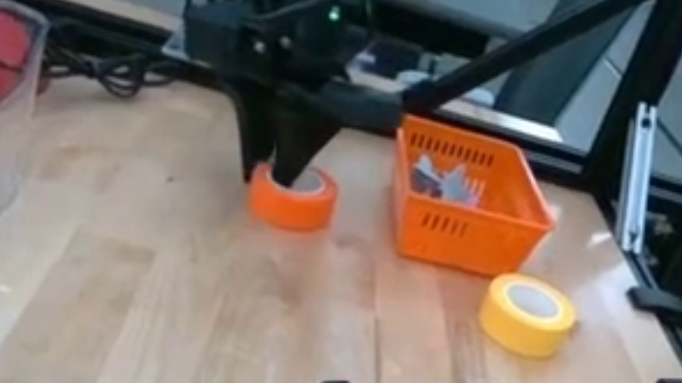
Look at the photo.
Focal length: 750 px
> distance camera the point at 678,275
773 millimeters
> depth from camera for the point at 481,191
642 millimeters
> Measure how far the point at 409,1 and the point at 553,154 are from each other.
334 millimeters
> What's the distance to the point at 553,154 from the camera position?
778 millimeters
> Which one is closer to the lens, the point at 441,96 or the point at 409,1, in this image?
The point at 441,96
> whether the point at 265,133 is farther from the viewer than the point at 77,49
No
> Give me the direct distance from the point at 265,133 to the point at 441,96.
248 millimeters
